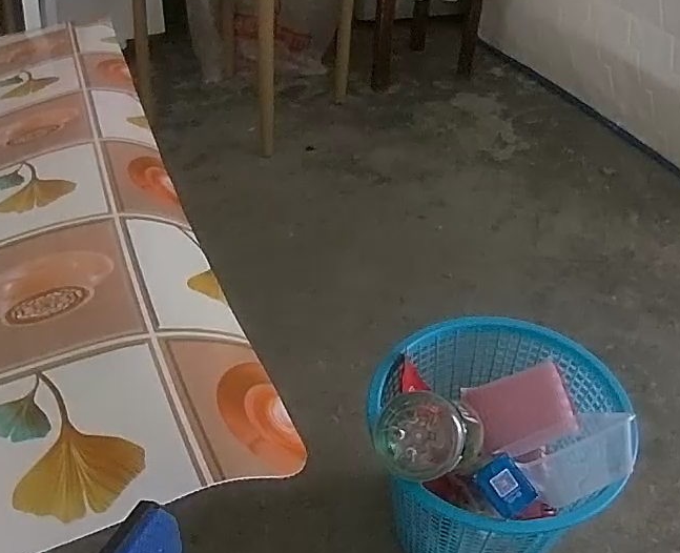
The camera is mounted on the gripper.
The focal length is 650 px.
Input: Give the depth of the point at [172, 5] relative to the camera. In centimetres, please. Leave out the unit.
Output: 181.9
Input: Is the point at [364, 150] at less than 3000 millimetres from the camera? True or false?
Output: true
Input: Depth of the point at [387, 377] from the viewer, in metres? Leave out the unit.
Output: 0.591
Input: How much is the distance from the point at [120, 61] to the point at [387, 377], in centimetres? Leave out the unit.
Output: 38.3
